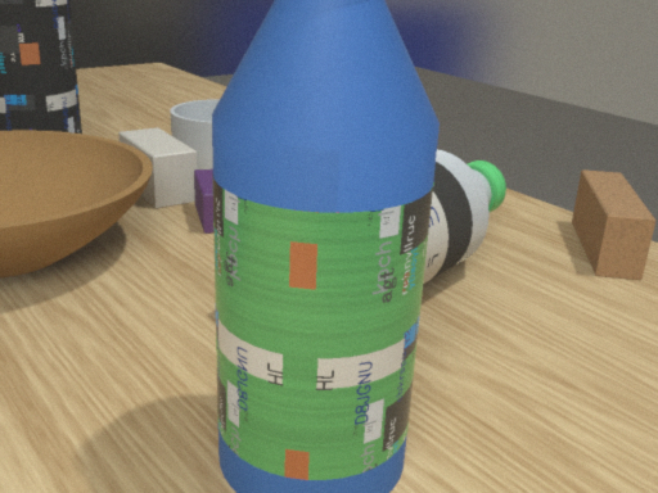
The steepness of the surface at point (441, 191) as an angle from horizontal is 44°.
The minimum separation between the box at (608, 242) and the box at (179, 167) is 0.231 m.
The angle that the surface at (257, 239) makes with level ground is 90°.
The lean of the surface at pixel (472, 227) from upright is 4°.
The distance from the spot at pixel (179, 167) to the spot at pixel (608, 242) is 0.247 m.
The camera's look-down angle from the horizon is 24°.
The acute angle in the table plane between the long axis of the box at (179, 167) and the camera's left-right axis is 56°.
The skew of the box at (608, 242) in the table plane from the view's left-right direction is 82°.
